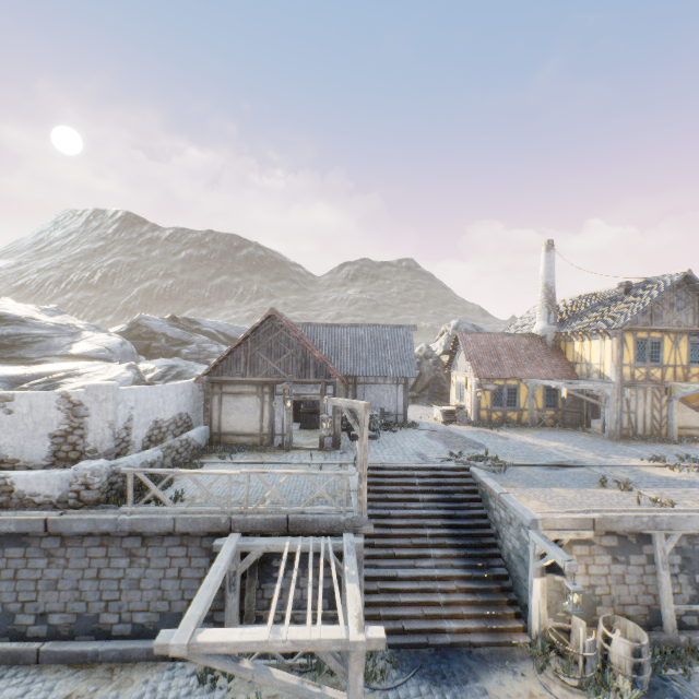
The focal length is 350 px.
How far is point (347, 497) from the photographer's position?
1041 centimetres

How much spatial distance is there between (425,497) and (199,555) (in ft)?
24.1

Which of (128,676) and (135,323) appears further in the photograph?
(135,323)

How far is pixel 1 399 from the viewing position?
9961 millimetres

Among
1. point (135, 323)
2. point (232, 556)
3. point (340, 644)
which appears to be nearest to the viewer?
point (340, 644)

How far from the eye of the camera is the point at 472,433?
19.2 meters

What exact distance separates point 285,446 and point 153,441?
4985 millimetres

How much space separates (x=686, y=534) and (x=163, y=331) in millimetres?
33736

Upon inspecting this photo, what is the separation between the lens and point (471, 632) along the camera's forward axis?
30.8ft

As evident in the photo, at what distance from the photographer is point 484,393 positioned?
21.3 m

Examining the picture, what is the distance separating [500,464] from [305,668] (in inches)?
369

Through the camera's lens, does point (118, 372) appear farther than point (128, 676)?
Yes

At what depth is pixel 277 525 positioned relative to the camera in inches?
356

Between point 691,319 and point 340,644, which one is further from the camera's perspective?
point 691,319

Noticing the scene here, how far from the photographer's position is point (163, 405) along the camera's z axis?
1267 centimetres

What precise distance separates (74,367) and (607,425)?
28.3m

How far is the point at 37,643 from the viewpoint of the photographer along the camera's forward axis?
8.45m

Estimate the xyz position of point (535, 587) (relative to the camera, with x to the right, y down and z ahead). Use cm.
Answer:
(490, 625, 920)

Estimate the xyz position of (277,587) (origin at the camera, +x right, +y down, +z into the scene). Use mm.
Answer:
(-1374, 4561, 6711)

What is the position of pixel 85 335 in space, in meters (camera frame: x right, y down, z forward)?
(-17.83, -0.92, 23.62)

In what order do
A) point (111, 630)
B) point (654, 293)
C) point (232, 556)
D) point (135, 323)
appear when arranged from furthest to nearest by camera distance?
point (135, 323)
point (654, 293)
point (111, 630)
point (232, 556)

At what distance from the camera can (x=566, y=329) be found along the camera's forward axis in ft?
72.1

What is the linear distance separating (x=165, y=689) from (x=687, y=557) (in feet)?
45.1
